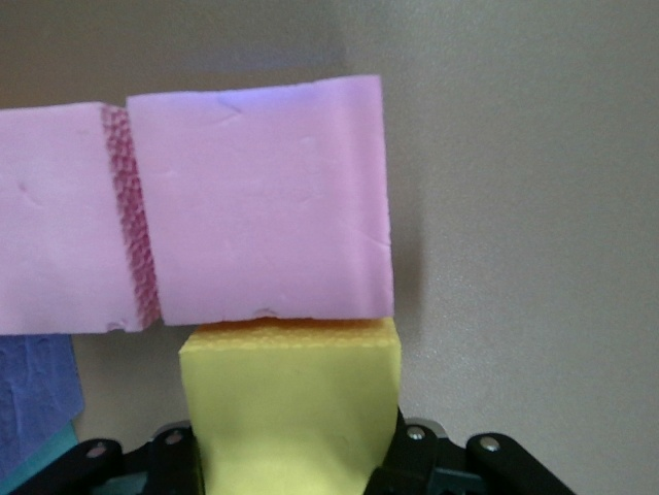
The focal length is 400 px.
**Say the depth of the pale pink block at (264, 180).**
I'd say 9.6 centimeters.

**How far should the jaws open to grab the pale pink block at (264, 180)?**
My estimate is 6.0 centimeters.

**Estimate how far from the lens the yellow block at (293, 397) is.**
It's 10.3 centimeters away.

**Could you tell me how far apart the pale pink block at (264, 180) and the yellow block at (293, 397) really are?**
Around 5.5 centimeters, point to point.

